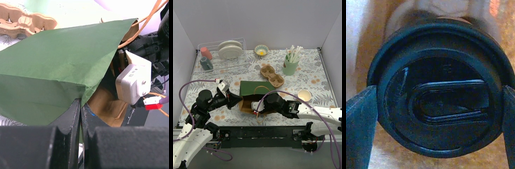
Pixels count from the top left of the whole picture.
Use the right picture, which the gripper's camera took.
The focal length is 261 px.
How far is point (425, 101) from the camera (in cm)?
13.9
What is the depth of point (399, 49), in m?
0.14
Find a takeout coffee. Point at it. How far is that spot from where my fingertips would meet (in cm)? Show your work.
Where the fingertips would meet: at (439, 92), depth ≈ 14.9 cm
Takeout coffee: at (441, 95), depth ≈ 13.6 cm
Ahead = object depth - fingertip depth = 13.6 - 14.9 = -1.3 cm
Right of the fingertips ≈ 0.1 cm
Down from the fingertips ≈ 0.0 cm
Distance = √(ahead² + right² + down²) = √((-1.3)² + 0.1² + 0.0²) = 1.3 cm
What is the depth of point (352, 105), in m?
0.11
